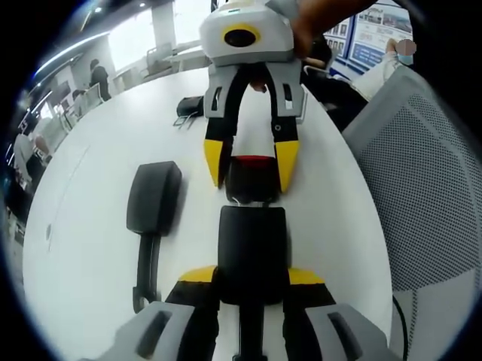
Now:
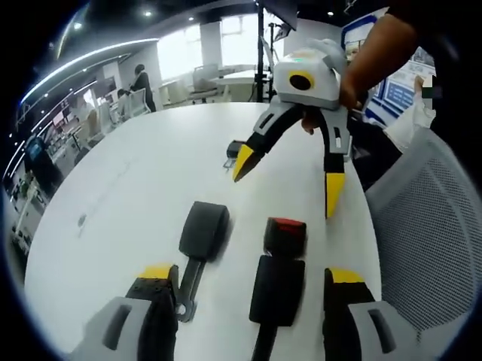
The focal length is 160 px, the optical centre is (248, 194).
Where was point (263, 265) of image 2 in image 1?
[226, 219]
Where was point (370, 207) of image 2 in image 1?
[351, 147]
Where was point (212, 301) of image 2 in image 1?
hidden
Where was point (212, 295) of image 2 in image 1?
[175, 277]
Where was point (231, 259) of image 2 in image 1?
[189, 225]
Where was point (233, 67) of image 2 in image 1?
[188, 44]
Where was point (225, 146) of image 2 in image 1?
[175, 106]
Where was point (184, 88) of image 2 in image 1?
[138, 73]
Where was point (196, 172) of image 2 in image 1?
[146, 139]
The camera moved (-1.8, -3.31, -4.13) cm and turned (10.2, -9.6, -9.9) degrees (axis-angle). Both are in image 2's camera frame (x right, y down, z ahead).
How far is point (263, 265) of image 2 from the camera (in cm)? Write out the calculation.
Match in image 1: (226, 219)
Lens distortion: too large to triangulate
Depth by eye ≈ 15.5 cm
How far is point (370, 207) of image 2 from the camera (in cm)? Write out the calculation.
Match in image 1: (351, 147)
Lens distortion: too large to triangulate
Depth by eye ≈ 24.9 cm
